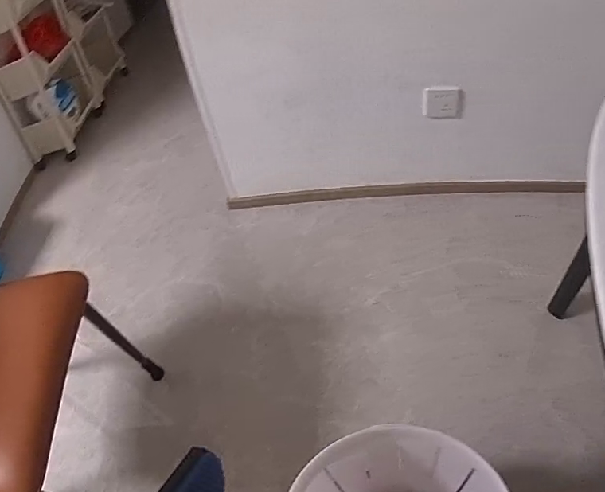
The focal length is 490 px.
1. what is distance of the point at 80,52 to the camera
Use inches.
74.9 in
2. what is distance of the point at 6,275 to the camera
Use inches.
62.9 in
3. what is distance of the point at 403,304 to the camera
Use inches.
47.5 in
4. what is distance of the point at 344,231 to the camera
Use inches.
55.0 in
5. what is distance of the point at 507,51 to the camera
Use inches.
41.2 in
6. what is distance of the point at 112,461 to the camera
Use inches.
42.6 in
